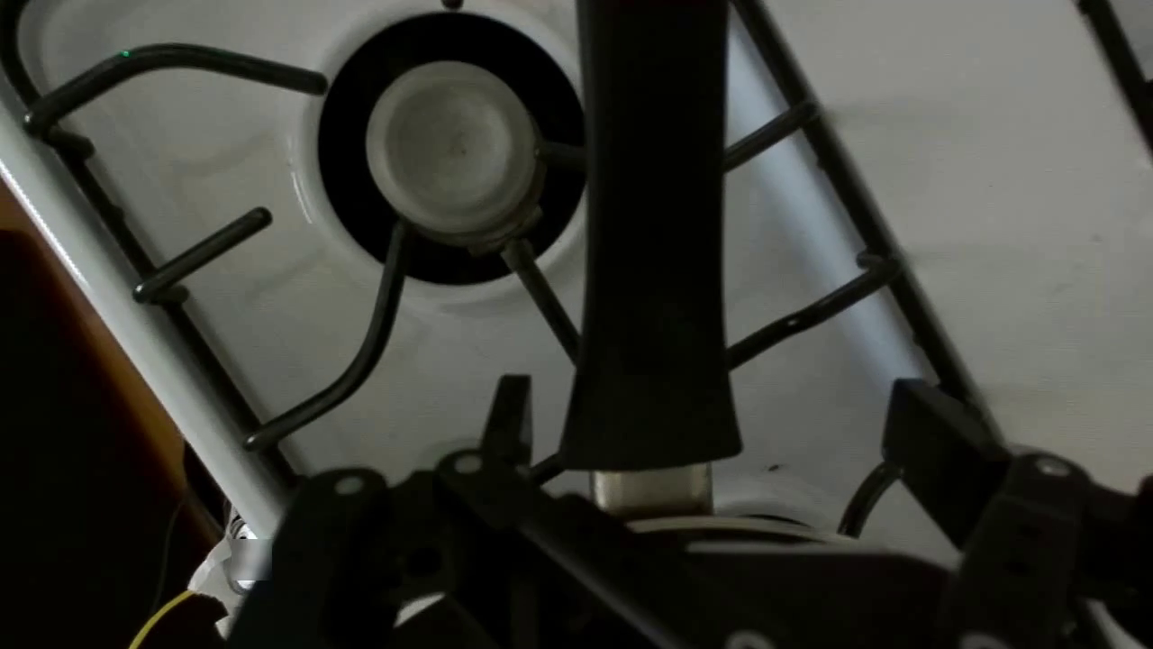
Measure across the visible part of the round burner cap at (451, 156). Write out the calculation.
Real size ≈ 6.1 cm
Endpoints: (451, 61), (451, 234)
Size in pixels = 234 − 61 = 173 px
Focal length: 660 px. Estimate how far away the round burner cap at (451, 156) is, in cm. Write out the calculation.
Depth = focal length × real size ÷ size in pixels = 660 × 6.1 ÷ 173 = 23.3 cm
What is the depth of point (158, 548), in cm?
122.1
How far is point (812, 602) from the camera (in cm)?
8.6
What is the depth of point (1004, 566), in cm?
8.4
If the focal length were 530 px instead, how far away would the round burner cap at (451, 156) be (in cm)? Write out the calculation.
Depth = focal length × real size ÷ size in pixels = 530 × 6.1 ÷ 173 = 18.7 cm
